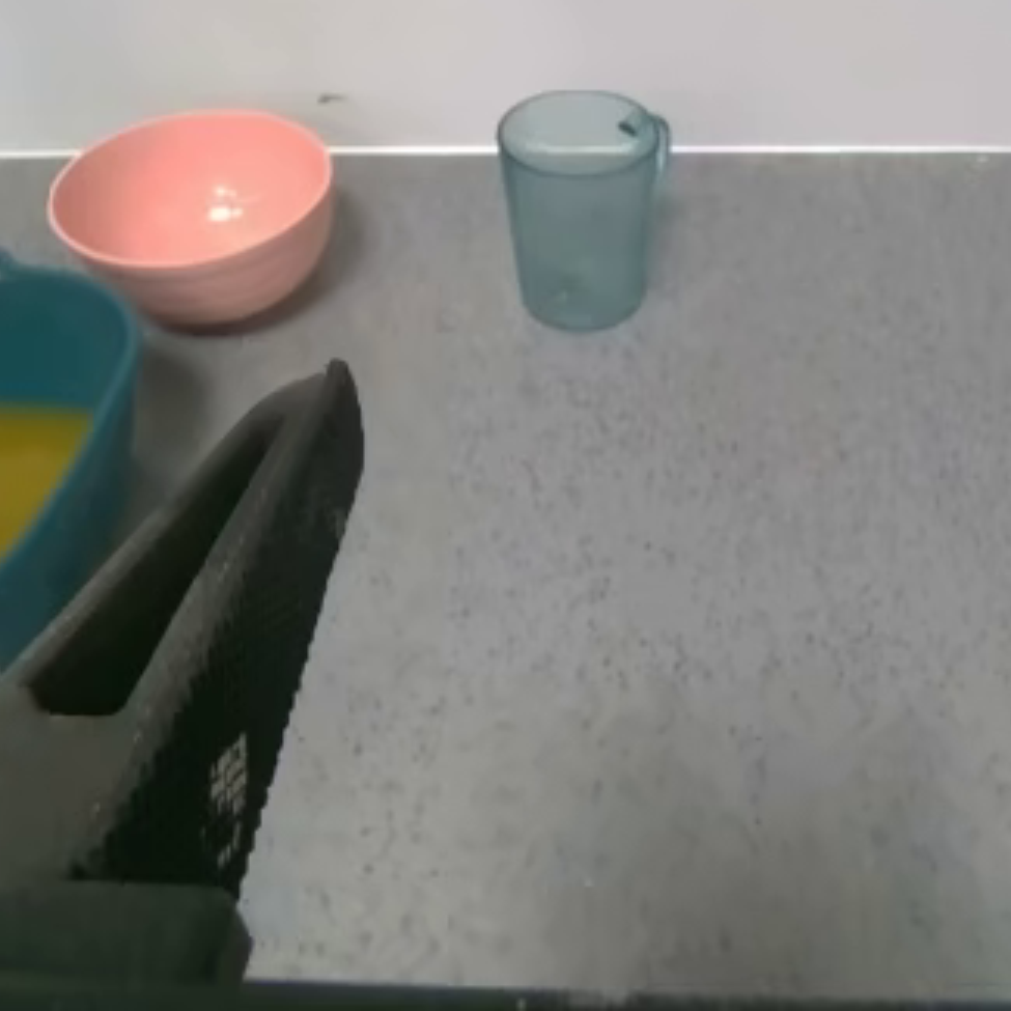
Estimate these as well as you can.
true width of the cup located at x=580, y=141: 3.0 in
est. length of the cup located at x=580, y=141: 5.0 in
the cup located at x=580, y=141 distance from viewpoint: 22.0 in
